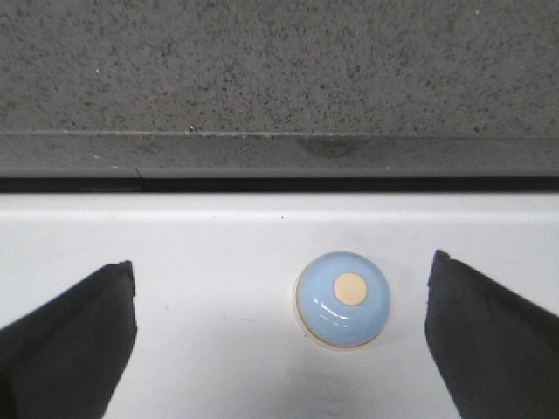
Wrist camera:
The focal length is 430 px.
Would you say pixel (423,202) is behind pixel (300,149), depth-wise, from the camera's view?
yep
I need to know which of pixel (481,30) and pixel (99,387) is farther from the camera.
pixel (481,30)
Could you check which is nearer to the camera, pixel (27,264) or pixel (458,374)?
pixel (458,374)
Could you check if pixel (506,269) is closer to the camera than 0.2 m?
nope
